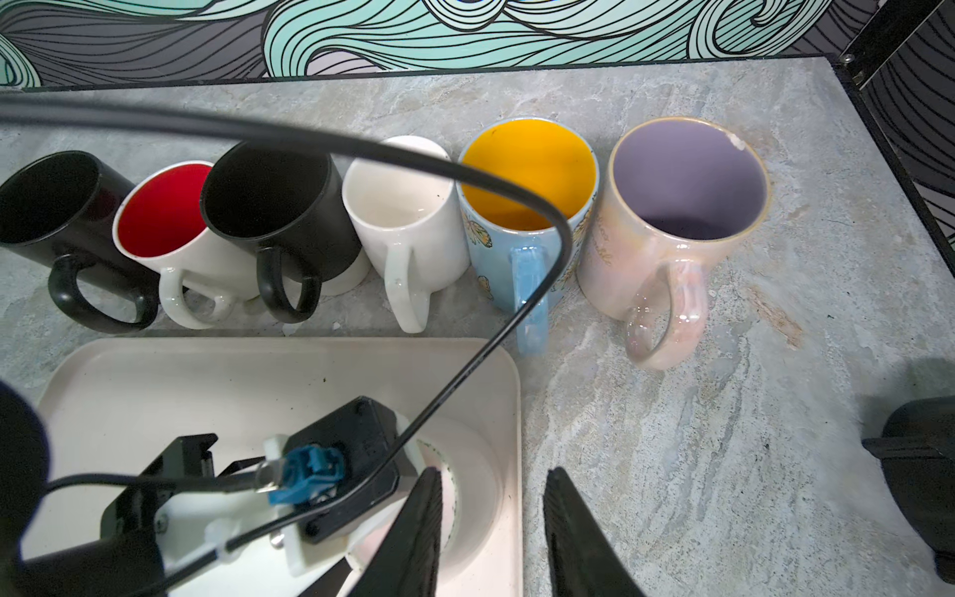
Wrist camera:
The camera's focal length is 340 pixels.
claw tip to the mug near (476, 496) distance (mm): 157
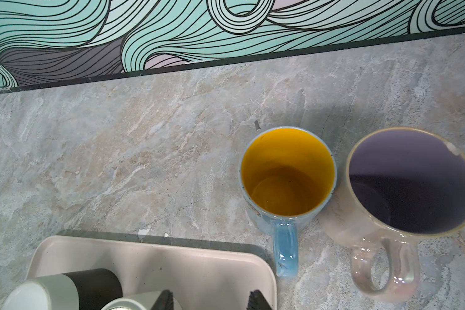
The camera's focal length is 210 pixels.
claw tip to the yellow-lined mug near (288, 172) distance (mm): 218
